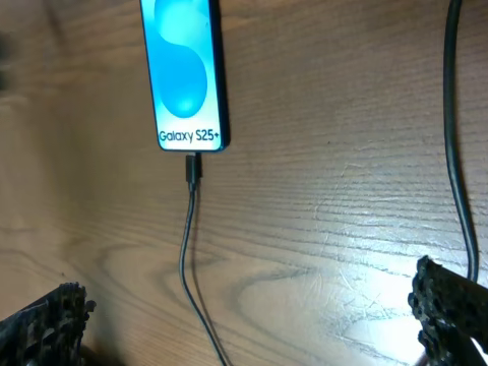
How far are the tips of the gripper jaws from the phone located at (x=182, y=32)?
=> 21.4cm
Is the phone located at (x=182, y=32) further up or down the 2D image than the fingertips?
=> up
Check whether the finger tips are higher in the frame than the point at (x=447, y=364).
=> yes
